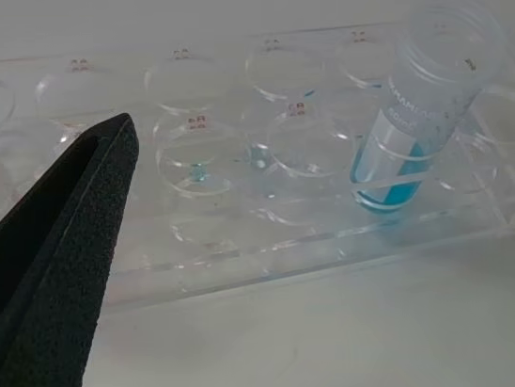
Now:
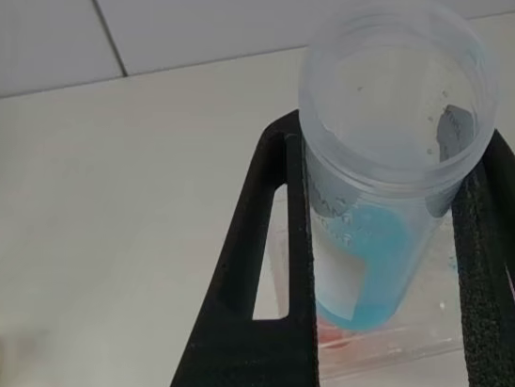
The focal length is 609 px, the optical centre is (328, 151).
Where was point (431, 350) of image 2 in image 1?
[169, 294]
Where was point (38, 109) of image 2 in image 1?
out of view
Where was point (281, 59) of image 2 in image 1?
out of view
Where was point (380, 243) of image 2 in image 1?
moved
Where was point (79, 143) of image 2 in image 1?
out of view
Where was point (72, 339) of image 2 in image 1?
out of view
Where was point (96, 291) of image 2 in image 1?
out of view
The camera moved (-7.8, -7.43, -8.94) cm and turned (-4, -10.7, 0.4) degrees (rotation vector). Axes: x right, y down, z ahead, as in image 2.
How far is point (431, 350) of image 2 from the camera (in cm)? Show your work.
Same point in image 1: (169, 294)
Lens distortion: small
With the camera's turn undone = (169, 294) rotated by (4, 10.7, -0.4) degrees = (288, 247)
Shift in x = 288 − 431 = -143 px
Pixels from centre = 288 − 328 = -40 px
Depth = (focal length × move right − pixels from centre × move ahead) ÷ shift = (609 × (-7.8) − (-40) × (-8.94)) ÷ (-143) = (-4750.2 − 357.6) ÷ (-143) = -5107.8 ÷ (-143) = 35.7 cm
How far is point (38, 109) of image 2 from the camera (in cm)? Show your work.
Same point in image 1: out of view, so can't triangulate
Depth by eye ≈ 46.4 cm
